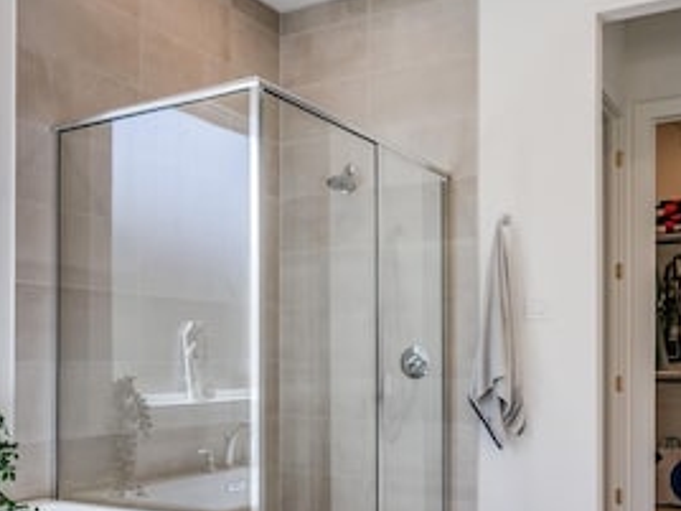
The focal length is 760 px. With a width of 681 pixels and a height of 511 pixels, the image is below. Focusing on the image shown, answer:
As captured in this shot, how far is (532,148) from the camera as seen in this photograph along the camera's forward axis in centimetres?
353

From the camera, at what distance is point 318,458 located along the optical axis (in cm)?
309

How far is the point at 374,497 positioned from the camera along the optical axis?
10.8ft

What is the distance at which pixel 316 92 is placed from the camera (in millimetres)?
4208

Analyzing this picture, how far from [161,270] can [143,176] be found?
1.17 ft

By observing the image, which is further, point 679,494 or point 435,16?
point 679,494

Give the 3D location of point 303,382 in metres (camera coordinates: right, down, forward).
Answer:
(-0.15, 0.52, 3.05)

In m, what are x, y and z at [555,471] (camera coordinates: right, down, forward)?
(0.97, 0.97, 3.28)

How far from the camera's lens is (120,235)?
2.99 metres

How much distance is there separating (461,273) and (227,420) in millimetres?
1475

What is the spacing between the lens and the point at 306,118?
3027 mm

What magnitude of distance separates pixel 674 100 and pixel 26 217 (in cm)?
321

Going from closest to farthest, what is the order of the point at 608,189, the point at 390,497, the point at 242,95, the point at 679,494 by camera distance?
the point at 242,95 < the point at 390,497 < the point at 608,189 < the point at 679,494

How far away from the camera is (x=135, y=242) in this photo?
2.98m

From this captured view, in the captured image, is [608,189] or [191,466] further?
[608,189]

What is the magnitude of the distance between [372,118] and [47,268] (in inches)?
71.6

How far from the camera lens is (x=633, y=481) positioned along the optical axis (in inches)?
154

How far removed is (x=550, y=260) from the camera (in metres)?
3.42

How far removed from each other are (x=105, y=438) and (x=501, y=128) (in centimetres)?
221

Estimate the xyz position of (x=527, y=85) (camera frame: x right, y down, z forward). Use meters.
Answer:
(0.86, -0.76, 3.57)

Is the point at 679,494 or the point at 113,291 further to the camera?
the point at 679,494

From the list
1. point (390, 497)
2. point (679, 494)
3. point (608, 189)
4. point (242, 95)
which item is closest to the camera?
point (242, 95)

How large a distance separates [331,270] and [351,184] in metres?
0.40
